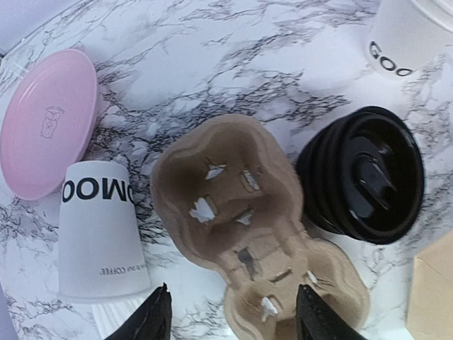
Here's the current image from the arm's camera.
Seen from the camera, would moving leftward make the gripper's sideways miss of the cup worse?
No

Would the cup have to move leftward in the picture to reach its centre?
No

Were the pink plate at (49, 120) exchanged with an item placed at the very middle of the picture, in which direction, left or right, would the pink plate at (49, 120) be carried?
Right

